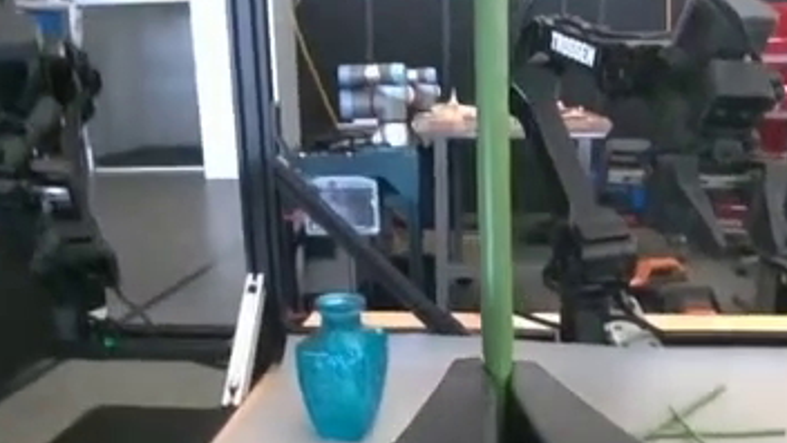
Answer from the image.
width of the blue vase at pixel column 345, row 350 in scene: 7.7 cm
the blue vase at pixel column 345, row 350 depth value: 62.5 cm
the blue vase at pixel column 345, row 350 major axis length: 13.0 cm
